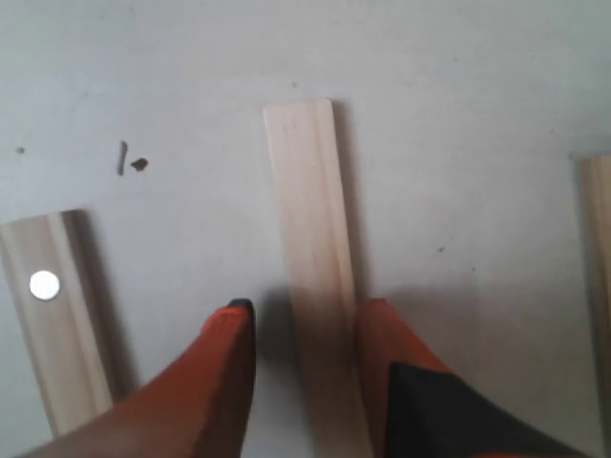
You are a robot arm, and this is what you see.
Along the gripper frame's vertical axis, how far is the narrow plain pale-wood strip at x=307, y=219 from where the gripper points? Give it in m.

Move the gripper 0.025 meters up.

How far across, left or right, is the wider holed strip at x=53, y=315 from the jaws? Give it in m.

About 0.066 meters left, I think.

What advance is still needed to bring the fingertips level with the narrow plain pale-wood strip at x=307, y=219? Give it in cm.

Around 1.5 centimeters to go.

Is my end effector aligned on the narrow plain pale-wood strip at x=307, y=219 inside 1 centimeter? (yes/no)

no

